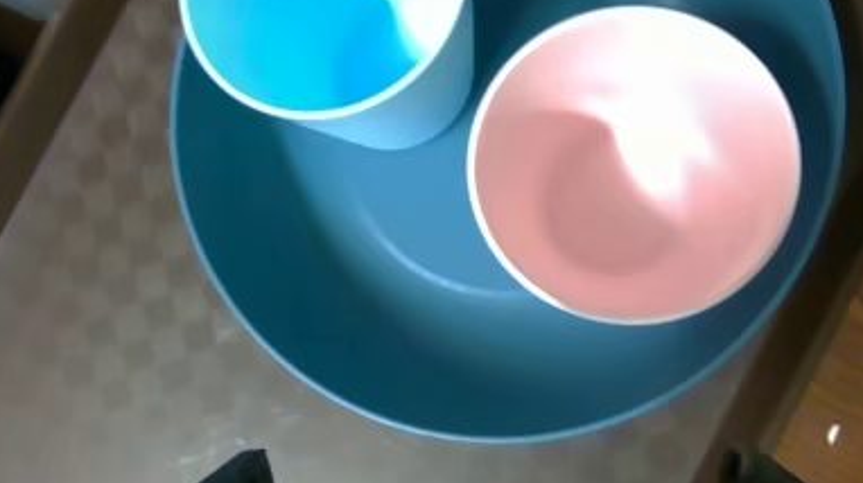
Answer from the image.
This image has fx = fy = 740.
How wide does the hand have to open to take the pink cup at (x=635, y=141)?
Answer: 0.077 m
